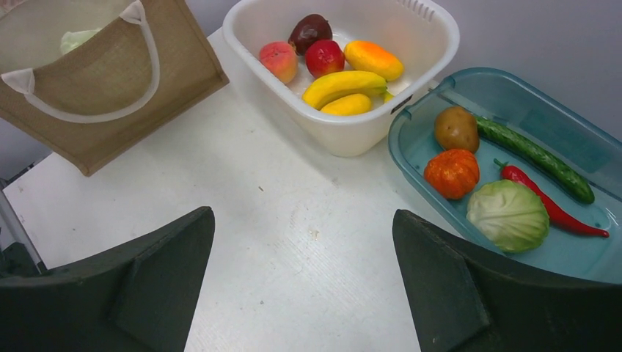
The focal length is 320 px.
cucumber visible ... Yes
banana in frame ... Yes
lens-to-potato distance ... 50.4 centimetres
the spot at pixel (17, 160) z-depth ... 64.6 centimetres
Euclidean distance the cabbage at pixel (507, 215) to the spot at pixel (409, 270) ... 35.5 centimetres
